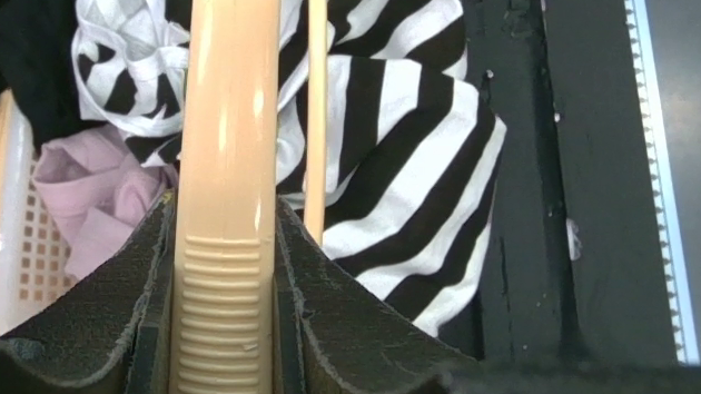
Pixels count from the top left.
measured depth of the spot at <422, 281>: 0.410 metres.
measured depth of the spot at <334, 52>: 0.415 metres.
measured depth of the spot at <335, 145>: 0.390 metres.
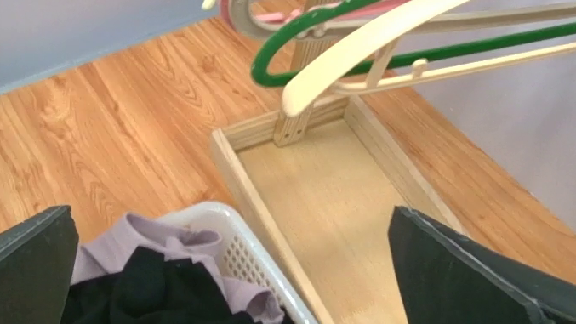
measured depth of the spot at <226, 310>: 0.540 metres.
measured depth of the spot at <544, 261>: 0.776 metres.
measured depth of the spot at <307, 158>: 0.814 metres.
